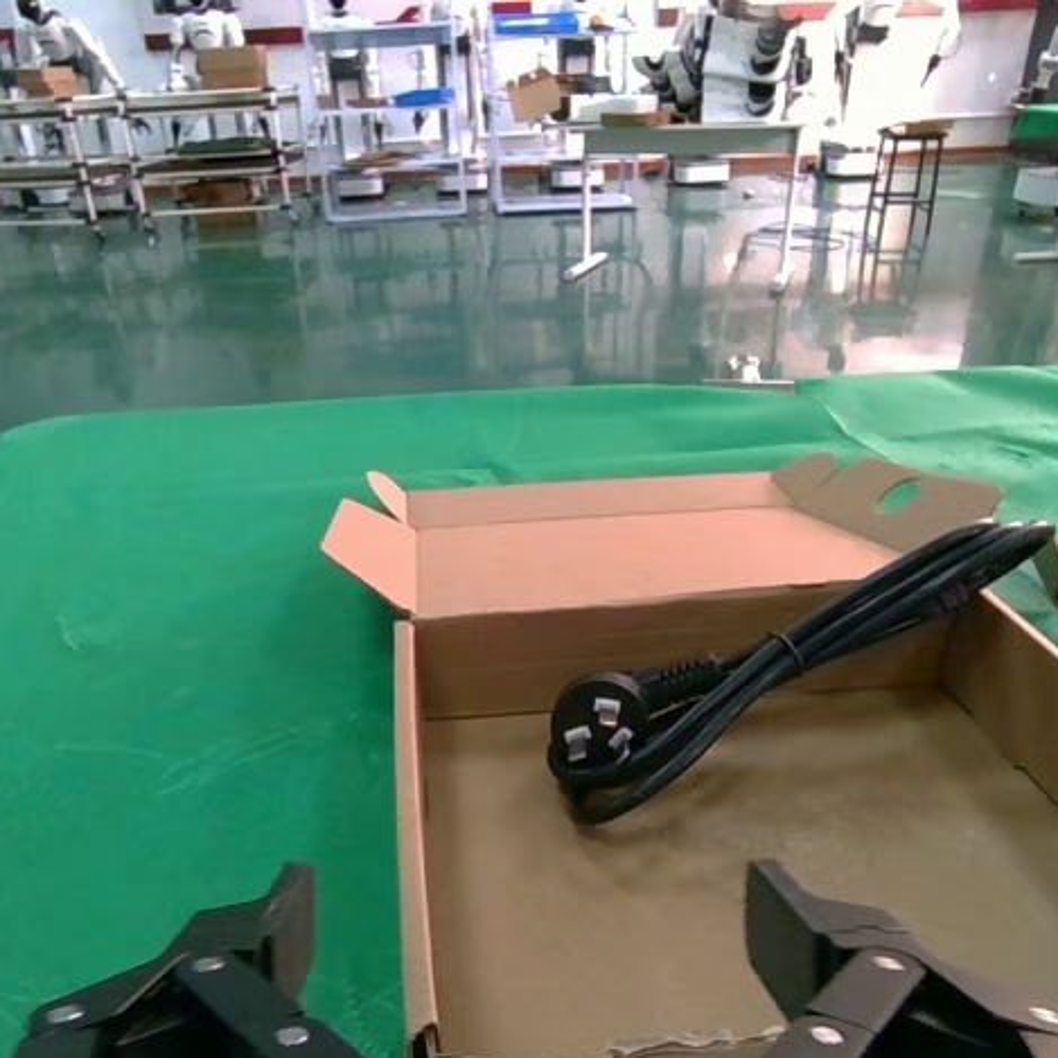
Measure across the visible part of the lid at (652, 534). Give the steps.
Real size ≈ 30.8 cm
Endpoints: (323, 549), (972, 520)
Apparent size = √((972 − 323)² + (549 − 520)²) = 650 px
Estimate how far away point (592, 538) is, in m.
0.503
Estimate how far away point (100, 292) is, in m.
3.877
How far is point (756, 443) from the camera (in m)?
0.640
